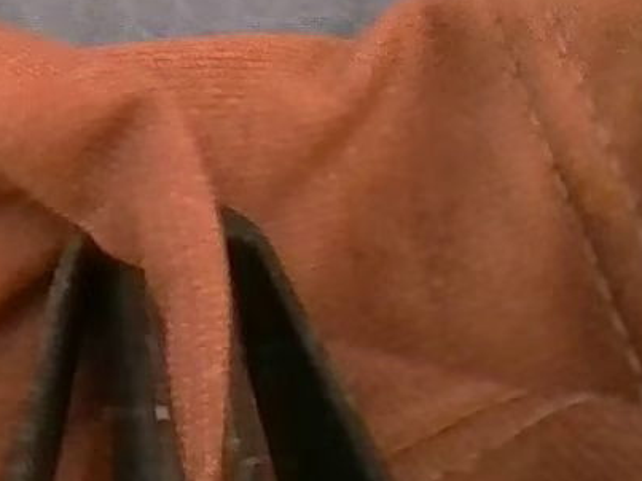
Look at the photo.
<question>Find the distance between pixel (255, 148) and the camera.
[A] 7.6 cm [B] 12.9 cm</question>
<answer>[B] 12.9 cm</answer>
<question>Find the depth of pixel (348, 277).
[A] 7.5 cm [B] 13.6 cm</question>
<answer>[B] 13.6 cm</answer>
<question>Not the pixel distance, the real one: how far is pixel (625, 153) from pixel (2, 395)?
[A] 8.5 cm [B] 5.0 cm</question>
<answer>[A] 8.5 cm</answer>
